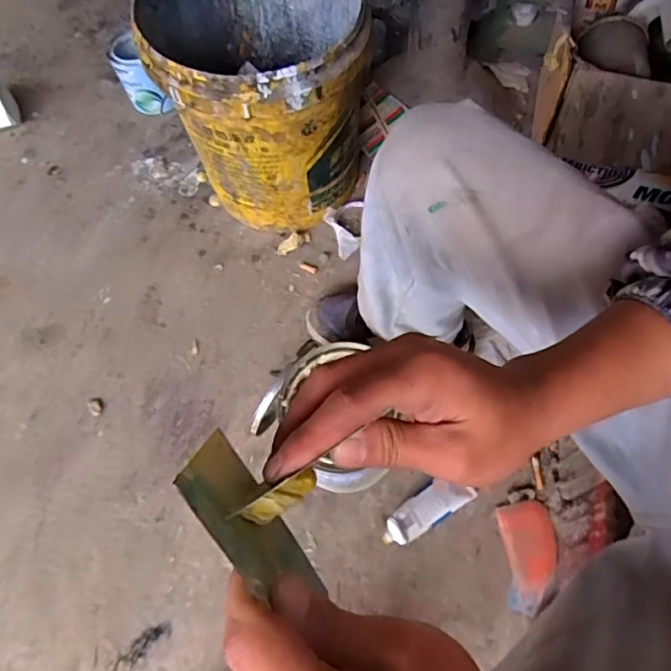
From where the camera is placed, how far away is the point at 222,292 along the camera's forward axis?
0.91 meters

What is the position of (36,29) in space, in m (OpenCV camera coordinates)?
(-0.696, -0.728, 1.234)

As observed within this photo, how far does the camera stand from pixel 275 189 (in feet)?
2.67

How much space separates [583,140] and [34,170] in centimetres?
99.5

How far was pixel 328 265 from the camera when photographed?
35.67 inches

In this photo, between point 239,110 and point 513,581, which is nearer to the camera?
point 239,110

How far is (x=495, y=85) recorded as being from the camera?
96.7cm

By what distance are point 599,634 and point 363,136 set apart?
2.688ft

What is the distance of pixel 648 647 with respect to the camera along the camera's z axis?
38.2cm

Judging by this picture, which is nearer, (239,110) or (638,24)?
(239,110)

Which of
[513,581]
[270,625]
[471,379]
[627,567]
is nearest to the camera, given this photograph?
[270,625]

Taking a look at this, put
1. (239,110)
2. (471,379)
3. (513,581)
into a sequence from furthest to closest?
(513,581) > (239,110) > (471,379)

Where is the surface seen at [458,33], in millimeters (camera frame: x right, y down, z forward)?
(212, -525, 831)

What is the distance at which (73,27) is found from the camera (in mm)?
1182

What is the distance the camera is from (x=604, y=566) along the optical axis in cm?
43.9

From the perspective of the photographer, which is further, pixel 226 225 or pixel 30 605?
pixel 226 225

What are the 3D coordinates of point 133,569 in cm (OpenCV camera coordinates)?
(-24.9, 28.4, 77.8)

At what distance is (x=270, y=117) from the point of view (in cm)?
65.5

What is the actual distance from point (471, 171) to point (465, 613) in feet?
1.90

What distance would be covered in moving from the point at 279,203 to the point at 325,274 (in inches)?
5.58

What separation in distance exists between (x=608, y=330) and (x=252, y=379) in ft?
1.95

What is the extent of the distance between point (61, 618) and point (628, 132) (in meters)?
1.00

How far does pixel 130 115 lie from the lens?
1.08 meters
